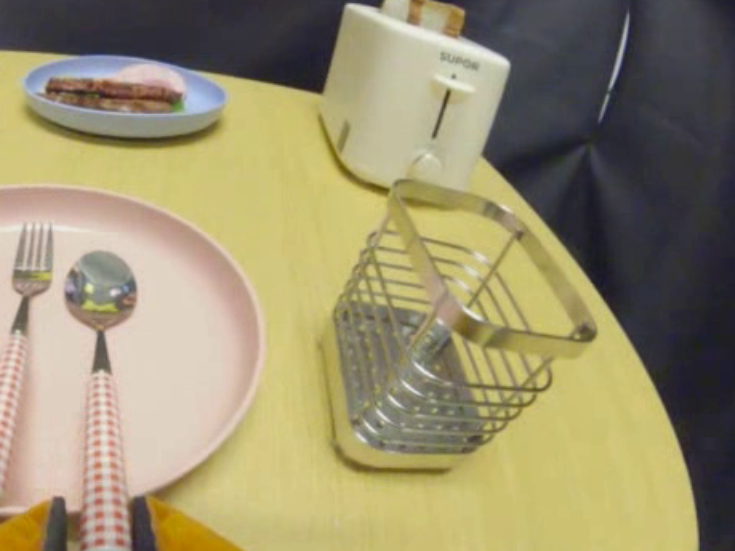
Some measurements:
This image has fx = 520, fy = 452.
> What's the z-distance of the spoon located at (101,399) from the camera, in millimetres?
It's about 163 millimetres away.
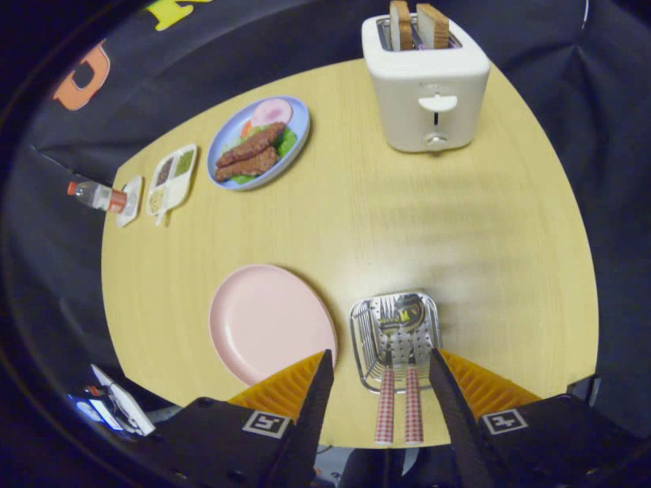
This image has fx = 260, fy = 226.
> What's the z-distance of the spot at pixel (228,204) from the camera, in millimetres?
It's about 411 millimetres away.
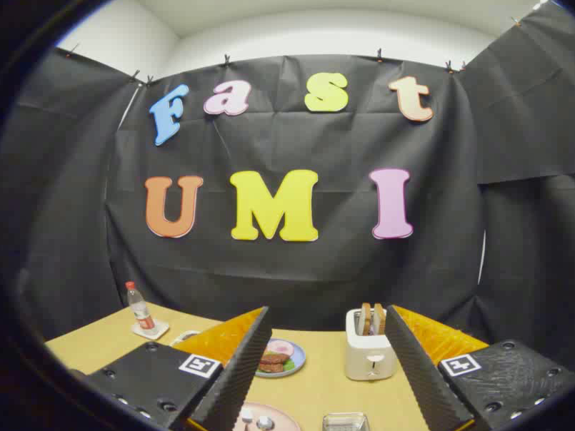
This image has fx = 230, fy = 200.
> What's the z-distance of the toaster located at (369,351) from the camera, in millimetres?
It's about 384 millimetres away.
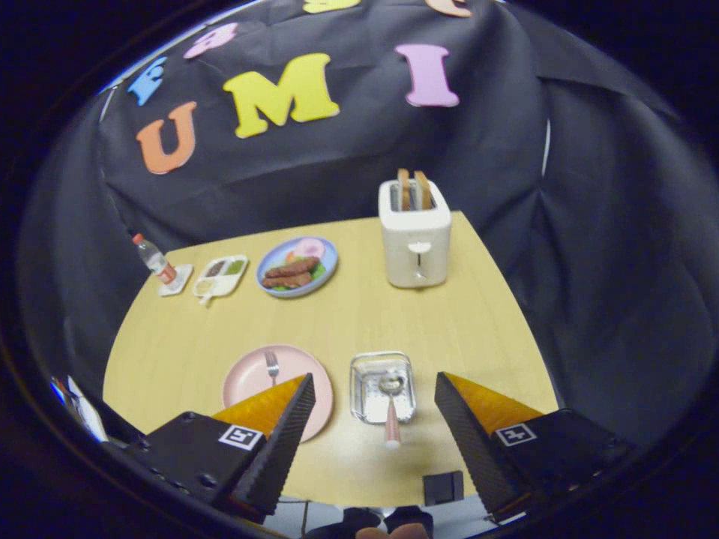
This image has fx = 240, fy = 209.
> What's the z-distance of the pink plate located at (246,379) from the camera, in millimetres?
It's about 355 millimetres away.
